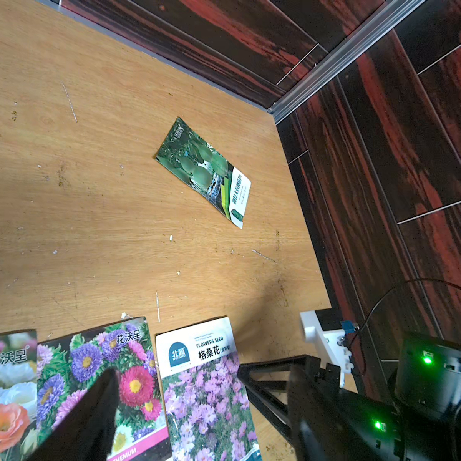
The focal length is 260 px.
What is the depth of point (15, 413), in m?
0.20
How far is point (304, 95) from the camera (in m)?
0.63
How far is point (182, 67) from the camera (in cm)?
49.3
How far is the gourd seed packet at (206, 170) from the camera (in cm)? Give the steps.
Physical span ~ 17.4 cm
Edges: (166, 137), (246, 204)
Apparent span = sqrt((246 - 166)**2 + (204 - 137)**2) = 104 px
Depth = focal length * physical span / apparent span = 260 * 17.4 / 104 = 43.5 cm
